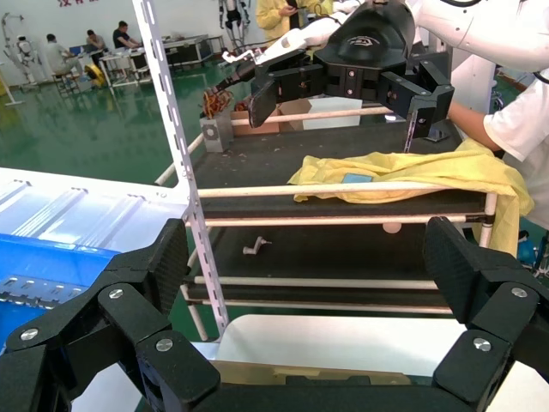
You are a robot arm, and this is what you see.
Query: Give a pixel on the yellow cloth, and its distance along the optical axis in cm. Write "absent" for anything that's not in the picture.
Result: (407, 172), 115 centimeters
